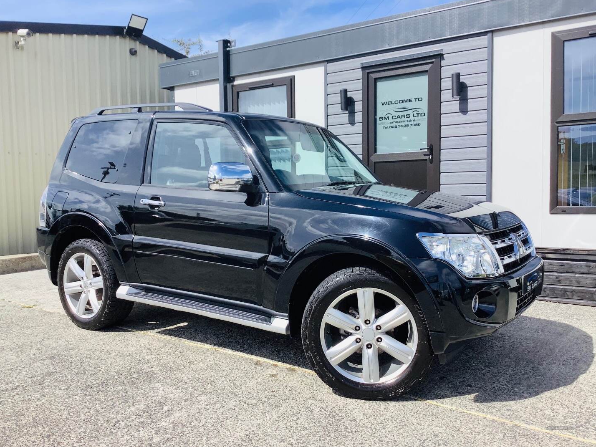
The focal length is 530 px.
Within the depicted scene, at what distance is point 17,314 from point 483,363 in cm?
438

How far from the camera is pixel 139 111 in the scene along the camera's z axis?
4.69 meters

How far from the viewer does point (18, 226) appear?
8871 mm

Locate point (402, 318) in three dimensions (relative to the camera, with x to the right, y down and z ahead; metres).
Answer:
(0.60, 0.55, 3.04)

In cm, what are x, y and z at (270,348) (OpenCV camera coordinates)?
(-22, 98, 411)

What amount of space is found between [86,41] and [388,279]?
8874mm

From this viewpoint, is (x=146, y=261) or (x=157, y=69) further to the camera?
(x=157, y=69)

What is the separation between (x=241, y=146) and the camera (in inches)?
148

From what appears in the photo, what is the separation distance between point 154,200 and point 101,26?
7.37m

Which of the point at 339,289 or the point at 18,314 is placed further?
the point at 18,314

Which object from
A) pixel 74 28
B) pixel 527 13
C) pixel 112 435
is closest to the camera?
pixel 112 435

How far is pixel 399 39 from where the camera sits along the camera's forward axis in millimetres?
6959

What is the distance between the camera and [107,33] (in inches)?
395

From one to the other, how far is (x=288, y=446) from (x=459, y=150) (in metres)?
5.03

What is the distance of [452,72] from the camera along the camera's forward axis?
6.67m

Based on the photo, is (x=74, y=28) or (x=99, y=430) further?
(x=74, y=28)

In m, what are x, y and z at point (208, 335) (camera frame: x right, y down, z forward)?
(-0.75, 0.95, 4.45)

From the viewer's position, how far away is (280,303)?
11.2 feet

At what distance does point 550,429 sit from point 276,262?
1.80 meters

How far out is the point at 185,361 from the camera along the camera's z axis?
3790 mm

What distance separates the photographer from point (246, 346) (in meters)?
4.16

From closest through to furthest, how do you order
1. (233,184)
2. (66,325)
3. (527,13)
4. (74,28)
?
(233,184) < (66,325) < (527,13) < (74,28)

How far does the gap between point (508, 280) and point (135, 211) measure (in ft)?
8.97
